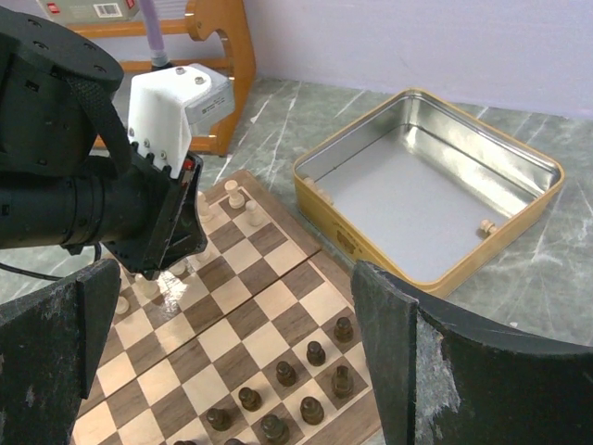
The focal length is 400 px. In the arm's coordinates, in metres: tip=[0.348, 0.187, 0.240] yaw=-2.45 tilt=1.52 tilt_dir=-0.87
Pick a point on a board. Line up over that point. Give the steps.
Board: at (224, 361)
Going straight down, the gripper lands at: (292, 404)
Offset right in the image ~ -0.055 m
Offset up in the image ~ 0.037 m
Image right, in the arm's axes = (cos(yaw), sin(yaw)) = (cos(-2.45), sin(-2.45)) = (-0.770, -0.638)
Image up, in the arm's axes = (-sin(yaw), cos(yaw)) = (0.638, -0.770)
Move = offset right * image right + offset up * image up = -0.055 * (-0.770, -0.638) + 0.037 * (0.638, -0.770) = (0.066, 0.007) m
New position = tip + move = (0.348, 0.187) + (0.066, 0.007) = (0.414, 0.194) m
Distance to move = sqrt(0.066**2 + 0.007**2) = 0.066 m
Lined up before moving (within 0.02 m)? 0.066 >= 0.02, so no
